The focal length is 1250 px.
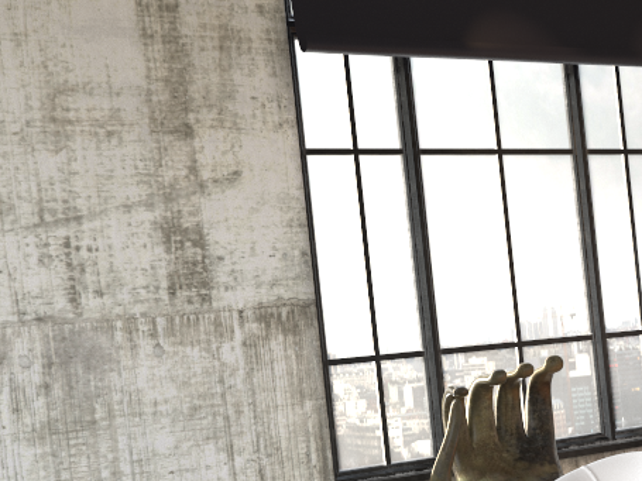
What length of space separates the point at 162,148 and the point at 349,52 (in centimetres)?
106

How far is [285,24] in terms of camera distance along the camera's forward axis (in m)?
6.14

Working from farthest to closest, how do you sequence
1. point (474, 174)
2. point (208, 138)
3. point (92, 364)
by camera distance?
1. point (474, 174)
2. point (208, 138)
3. point (92, 364)

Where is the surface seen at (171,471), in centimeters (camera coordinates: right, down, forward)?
(-67, 103, 553)

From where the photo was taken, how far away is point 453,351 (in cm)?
644

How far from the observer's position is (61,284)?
5.43m

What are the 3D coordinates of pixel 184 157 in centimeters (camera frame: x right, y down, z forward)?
(-62, -37, 579)

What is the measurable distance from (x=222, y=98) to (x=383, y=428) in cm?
178

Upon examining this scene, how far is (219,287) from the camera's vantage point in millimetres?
5778

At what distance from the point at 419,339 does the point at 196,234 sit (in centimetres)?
133

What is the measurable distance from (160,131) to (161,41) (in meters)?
0.41

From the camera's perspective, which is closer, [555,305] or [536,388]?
[536,388]

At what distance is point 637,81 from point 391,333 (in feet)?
7.41

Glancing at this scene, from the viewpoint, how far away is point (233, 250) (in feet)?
19.2

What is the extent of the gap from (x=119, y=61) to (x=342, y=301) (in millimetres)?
1545

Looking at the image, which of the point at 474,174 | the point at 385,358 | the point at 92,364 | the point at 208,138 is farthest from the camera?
the point at 474,174

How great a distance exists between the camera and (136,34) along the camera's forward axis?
577 centimetres

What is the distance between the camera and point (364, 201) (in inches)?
249

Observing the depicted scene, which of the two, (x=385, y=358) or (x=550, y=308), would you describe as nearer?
(x=385, y=358)

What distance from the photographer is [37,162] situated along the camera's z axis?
18.0 ft

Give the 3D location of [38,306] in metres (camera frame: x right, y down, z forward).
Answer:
(-1.20, 0.29, 5.38)

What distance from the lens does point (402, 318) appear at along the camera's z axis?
20.8 ft

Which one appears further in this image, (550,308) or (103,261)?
(550,308)
